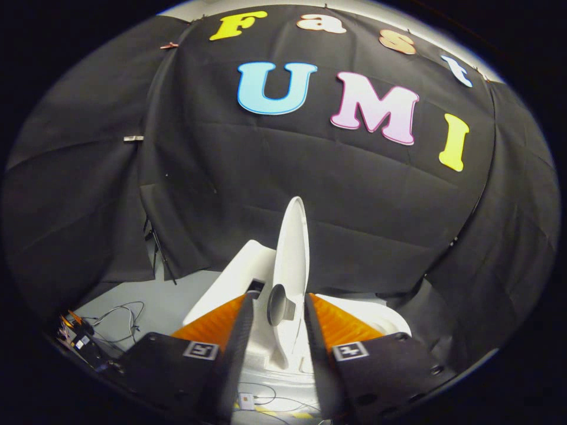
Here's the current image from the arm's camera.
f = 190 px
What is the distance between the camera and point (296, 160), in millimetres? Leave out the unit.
825
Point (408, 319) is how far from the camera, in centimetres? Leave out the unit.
95.9
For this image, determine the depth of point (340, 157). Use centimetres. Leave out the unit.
77.8
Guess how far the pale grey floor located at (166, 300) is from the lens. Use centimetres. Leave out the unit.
120.4
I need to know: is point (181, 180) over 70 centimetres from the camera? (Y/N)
Y
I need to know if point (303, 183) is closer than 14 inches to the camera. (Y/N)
N
